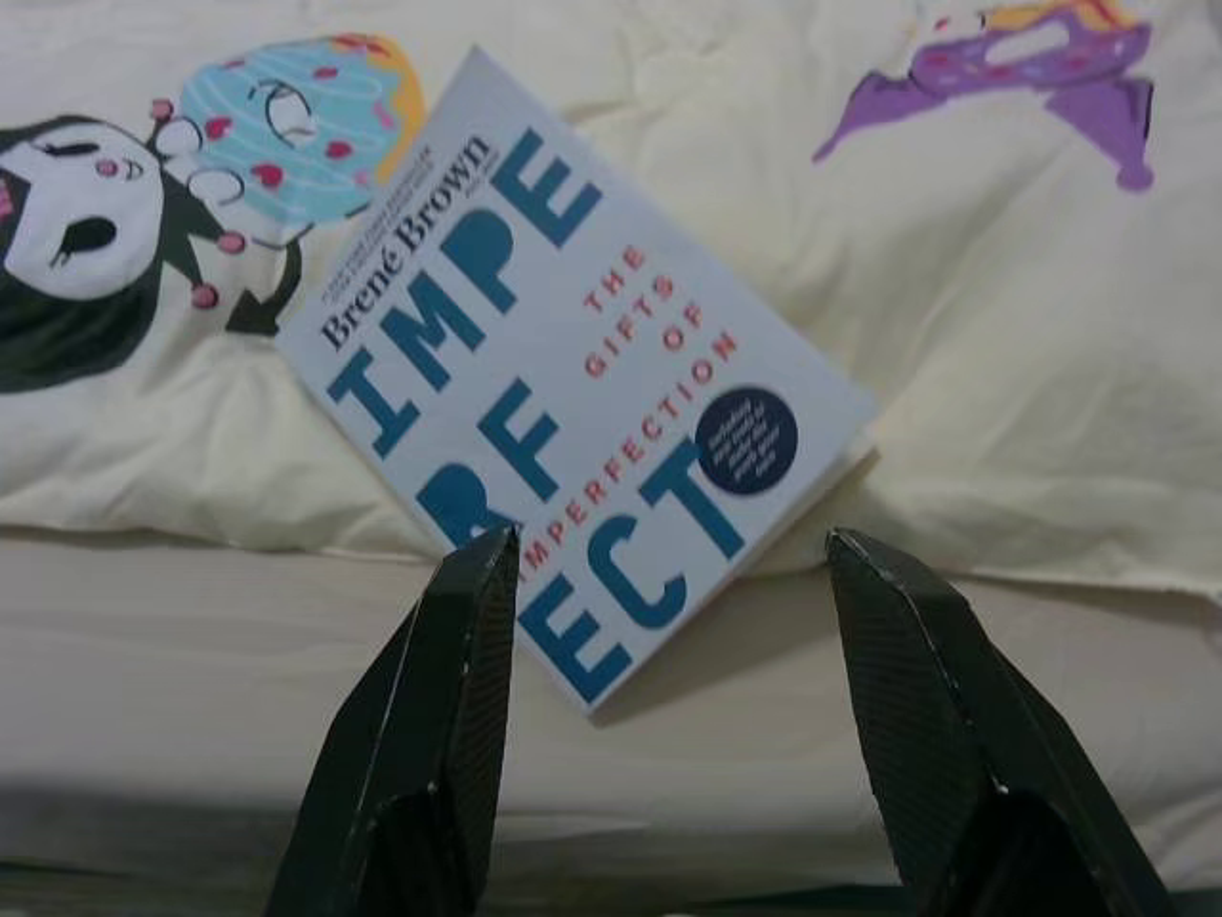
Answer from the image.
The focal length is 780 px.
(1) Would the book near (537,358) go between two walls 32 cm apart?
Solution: Yes
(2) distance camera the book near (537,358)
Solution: 10.6 in
